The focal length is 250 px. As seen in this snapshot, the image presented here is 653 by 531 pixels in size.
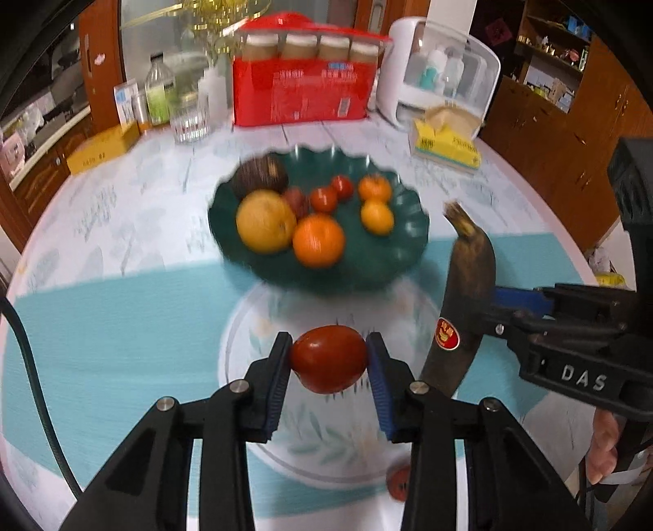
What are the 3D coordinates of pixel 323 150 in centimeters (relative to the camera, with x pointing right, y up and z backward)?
(-0.3, 17.8, -32.4)

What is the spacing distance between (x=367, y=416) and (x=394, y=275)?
119mm

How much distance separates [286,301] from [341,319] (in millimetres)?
50

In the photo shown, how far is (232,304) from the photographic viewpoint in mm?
206

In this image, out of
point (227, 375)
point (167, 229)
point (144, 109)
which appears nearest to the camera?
point (227, 375)

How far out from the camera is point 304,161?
1.042 ft

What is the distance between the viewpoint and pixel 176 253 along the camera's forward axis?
0.229 m

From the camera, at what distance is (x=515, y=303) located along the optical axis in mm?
131

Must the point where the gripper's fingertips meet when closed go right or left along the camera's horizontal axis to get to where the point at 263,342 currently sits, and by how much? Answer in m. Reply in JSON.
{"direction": "left", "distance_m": 0.048}

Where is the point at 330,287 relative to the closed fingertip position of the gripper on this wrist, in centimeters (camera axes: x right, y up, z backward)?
(0.5, 2.6, -6.9)

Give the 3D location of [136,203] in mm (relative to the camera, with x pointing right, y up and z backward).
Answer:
(-265, 104, -270)

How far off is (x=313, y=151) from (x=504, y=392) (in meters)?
0.375

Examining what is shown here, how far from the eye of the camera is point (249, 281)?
22.1cm

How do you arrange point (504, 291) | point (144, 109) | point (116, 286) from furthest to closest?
point (144, 109), point (116, 286), point (504, 291)

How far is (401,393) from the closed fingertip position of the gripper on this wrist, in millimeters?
62

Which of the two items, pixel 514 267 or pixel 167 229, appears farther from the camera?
pixel 514 267

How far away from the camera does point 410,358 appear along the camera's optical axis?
0.640ft

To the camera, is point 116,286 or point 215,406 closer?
point 215,406

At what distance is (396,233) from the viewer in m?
0.264

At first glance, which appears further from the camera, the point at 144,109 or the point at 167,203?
the point at 144,109

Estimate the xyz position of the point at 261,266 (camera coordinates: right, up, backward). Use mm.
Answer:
(-54, 8, -209)

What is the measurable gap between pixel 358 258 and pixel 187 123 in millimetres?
404

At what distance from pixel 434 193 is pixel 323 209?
7.64 inches

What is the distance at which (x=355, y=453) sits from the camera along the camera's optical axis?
0.148 metres

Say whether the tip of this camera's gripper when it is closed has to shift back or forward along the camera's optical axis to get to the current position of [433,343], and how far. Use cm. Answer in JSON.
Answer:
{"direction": "forward", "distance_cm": 2.0}

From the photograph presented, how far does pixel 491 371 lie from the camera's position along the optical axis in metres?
0.190

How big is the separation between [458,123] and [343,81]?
23.3 centimetres
